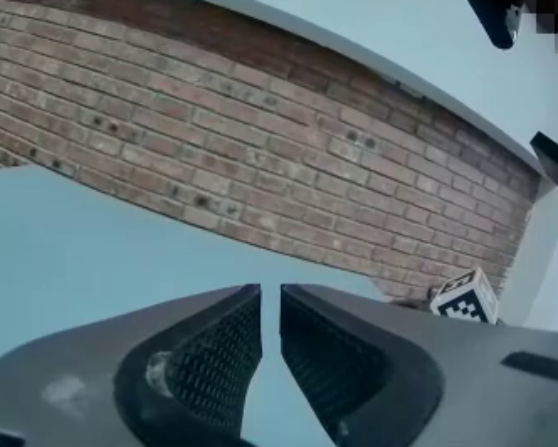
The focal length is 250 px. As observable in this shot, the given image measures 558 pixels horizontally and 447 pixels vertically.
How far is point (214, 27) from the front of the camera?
58.7 cm

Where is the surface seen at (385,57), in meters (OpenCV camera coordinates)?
(0.305, -0.440, 0.575)

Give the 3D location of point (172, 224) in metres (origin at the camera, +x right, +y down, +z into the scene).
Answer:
(-0.310, 0.010, 0.714)

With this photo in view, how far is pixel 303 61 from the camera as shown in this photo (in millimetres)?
662

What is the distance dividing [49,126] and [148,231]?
19.67 inches

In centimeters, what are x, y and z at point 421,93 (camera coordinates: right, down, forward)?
(48.0, -40.7, 70.8)

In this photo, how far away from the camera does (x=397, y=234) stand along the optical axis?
2.917 ft

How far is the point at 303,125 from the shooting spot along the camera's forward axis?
28.51 inches

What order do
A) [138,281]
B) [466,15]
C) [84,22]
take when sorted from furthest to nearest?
[466,15] → [84,22] → [138,281]

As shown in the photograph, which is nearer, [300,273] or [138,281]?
[138,281]

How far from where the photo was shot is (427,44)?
22.76 inches

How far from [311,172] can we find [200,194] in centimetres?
34.6

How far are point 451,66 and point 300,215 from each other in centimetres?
68.0

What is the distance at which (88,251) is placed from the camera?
1.403 feet

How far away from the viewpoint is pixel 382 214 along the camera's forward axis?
85.6 centimetres

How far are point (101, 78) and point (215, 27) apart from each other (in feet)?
1.27

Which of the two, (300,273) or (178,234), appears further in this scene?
(300,273)

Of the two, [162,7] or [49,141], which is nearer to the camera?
[162,7]

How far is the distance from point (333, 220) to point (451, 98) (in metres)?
0.55

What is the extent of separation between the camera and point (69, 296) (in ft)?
1.03

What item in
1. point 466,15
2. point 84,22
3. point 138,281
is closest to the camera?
point 138,281

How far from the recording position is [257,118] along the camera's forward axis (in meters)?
0.70

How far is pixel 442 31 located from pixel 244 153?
74.4 cm
